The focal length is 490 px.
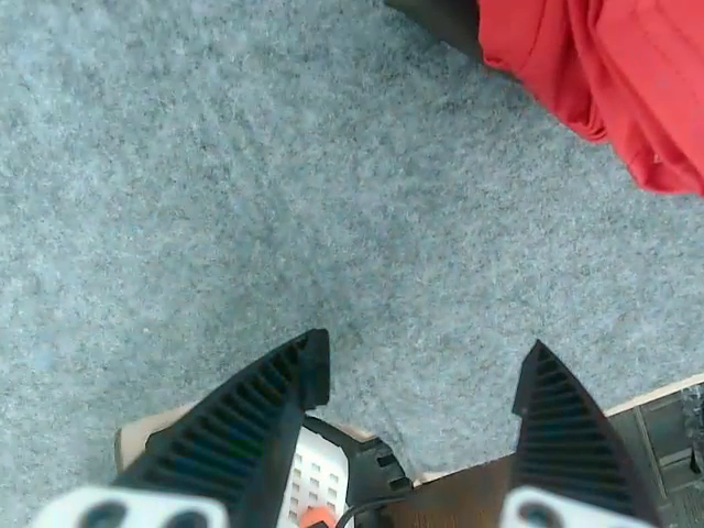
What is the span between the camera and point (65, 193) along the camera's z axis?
0.212 metres

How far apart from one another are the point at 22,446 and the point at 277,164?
201mm

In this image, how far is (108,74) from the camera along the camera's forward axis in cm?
19.7

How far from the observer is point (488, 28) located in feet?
0.496

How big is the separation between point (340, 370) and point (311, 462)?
0.162 ft

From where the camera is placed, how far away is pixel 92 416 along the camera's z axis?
25.0cm

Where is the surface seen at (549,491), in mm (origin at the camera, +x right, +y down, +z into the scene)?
(30, 36, 80)

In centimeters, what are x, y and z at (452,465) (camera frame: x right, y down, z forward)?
(4.7, 10.6, 26.1)

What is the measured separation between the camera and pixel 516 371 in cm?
24.5

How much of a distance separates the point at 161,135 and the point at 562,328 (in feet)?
0.658

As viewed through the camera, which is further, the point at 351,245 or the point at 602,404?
the point at 602,404

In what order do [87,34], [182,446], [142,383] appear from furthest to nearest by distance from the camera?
[142,383] → [87,34] → [182,446]

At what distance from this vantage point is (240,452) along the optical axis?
90mm

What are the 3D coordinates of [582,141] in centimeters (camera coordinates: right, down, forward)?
(9.3, -5.2, 21.1)

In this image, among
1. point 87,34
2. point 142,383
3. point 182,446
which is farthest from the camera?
point 142,383

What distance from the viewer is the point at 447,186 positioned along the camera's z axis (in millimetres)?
215

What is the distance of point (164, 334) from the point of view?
9.20 inches

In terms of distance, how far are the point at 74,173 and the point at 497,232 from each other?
0.603 ft

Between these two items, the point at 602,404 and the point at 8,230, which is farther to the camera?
the point at 602,404

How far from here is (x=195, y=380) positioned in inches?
9.53

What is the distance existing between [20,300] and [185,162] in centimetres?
10.4

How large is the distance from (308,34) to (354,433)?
0.188 m

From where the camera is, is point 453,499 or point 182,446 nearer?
point 182,446
